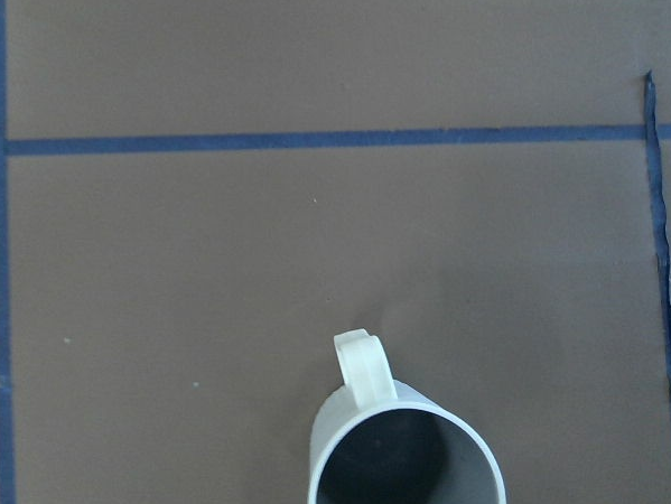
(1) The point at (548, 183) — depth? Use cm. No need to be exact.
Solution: approximately 33 cm
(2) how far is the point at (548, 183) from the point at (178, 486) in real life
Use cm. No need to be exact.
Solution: approximately 29 cm
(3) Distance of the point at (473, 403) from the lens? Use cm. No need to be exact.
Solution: approximately 31 cm
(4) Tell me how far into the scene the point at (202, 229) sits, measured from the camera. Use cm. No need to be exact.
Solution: approximately 31 cm
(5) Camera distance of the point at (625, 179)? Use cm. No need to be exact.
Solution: approximately 33 cm
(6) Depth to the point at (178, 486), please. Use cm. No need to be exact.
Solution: approximately 30 cm
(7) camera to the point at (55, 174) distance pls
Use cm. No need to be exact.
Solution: approximately 31 cm
